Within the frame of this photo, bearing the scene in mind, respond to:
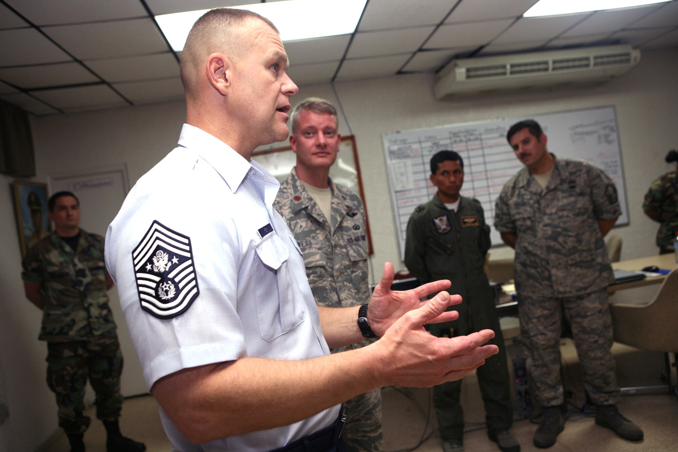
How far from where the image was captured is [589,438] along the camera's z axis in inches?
94.7

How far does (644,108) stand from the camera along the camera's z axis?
15.1 ft

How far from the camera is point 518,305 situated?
2746mm

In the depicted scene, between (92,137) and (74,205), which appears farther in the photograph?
(92,137)

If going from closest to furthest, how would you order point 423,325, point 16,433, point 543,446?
point 423,325 → point 543,446 → point 16,433

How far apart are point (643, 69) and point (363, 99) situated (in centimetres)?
304

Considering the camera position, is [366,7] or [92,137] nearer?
[366,7]

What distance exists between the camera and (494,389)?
253 cm

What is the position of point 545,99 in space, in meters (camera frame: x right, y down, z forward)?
(2.15, -1.32, 4.50)

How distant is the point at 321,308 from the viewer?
118 centimetres

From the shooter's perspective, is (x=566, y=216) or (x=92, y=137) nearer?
(x=566, y=216)

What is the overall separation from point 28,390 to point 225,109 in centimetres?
340

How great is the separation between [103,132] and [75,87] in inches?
28.9

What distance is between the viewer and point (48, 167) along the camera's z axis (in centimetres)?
399

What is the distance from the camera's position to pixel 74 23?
7.93ft

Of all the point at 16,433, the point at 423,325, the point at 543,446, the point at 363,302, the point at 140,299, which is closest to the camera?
the point at 140,299

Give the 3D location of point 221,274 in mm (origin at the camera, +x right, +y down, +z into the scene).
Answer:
(-177, 73, 649)

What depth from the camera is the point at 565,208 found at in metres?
2.50

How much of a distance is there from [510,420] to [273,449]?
86.3 inches

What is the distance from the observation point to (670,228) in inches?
139

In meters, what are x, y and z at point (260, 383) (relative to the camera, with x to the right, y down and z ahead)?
(-0.11, 0.23, 0.63)

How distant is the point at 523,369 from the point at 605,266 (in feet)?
2.64

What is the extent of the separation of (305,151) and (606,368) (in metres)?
2.09
